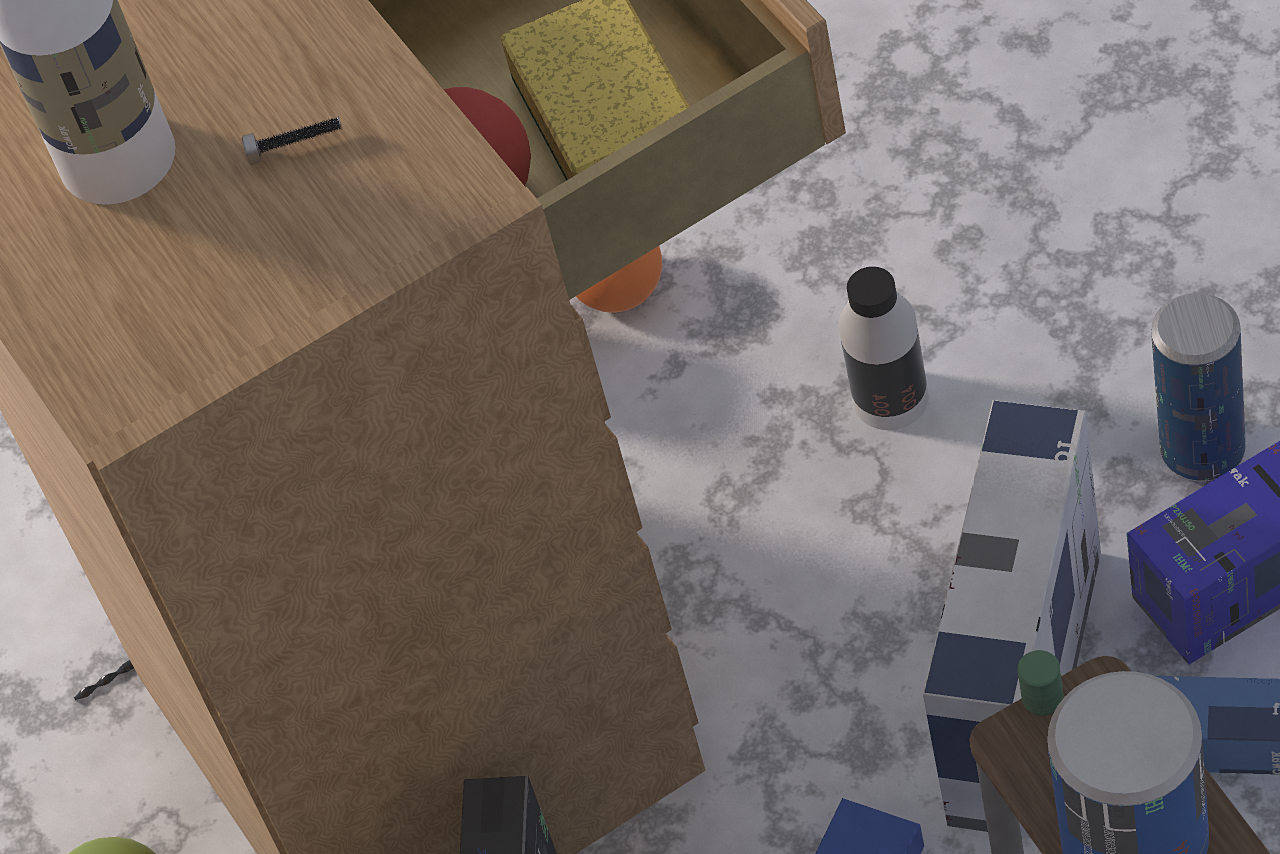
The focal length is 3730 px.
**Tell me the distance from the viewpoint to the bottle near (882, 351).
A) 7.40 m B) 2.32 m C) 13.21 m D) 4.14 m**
B) 2.32 m

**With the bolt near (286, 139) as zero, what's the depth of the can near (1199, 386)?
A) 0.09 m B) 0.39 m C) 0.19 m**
B) 0.39 m

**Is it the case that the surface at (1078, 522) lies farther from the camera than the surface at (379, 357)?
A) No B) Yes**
B) Yes

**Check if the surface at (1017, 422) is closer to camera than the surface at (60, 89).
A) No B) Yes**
A) No

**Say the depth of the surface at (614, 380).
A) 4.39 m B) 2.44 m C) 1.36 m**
B) 2.44 m

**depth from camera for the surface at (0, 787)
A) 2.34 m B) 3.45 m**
A) 2.34 m

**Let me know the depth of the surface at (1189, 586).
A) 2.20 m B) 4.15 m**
A) 2.20 m

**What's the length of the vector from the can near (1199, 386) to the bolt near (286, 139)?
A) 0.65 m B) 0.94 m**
A) 0.65 m

